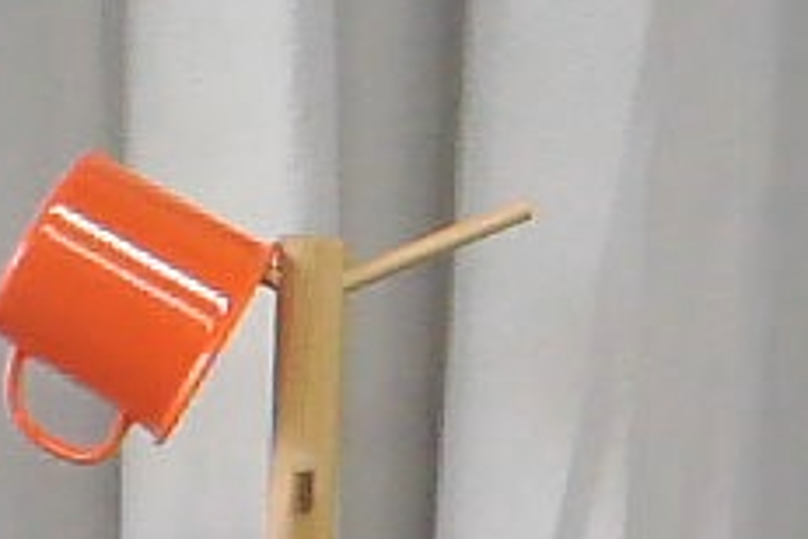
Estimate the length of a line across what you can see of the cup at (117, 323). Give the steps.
Physical size ≈ 6.5 cm
Endpoints: (11, 267), (205, 371)
Apparent size = √((205 − 11)² + (371 − 267)²) = 220 px
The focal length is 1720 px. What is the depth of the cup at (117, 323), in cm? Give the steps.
Depth = focal length × physical size ÷ apparent size = 1720 × 6.5 ÷ 220 = 50.8 cm
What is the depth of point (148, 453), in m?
0.709
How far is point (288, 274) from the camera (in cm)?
52.2
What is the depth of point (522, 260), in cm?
66.8
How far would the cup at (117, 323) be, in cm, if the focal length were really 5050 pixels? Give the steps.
Depth = focal length × physical size ÷ apparent size = 5050 × 6.5 ÷ 220 = 149.2 cm
